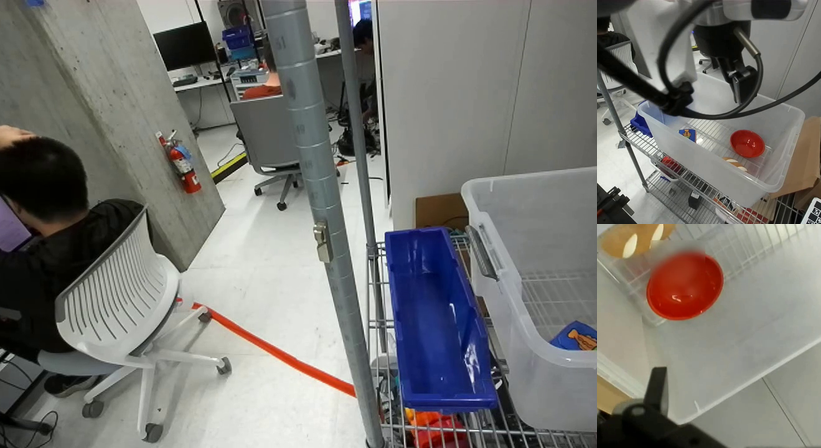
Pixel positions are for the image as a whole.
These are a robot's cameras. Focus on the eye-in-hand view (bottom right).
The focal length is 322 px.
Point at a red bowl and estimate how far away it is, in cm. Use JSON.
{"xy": [685, 286], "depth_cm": 68.2}
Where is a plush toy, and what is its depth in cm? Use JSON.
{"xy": [640, 231], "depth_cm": 52.9}
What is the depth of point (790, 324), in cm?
57.3
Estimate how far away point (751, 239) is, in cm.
66.8
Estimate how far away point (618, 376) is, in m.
0.471
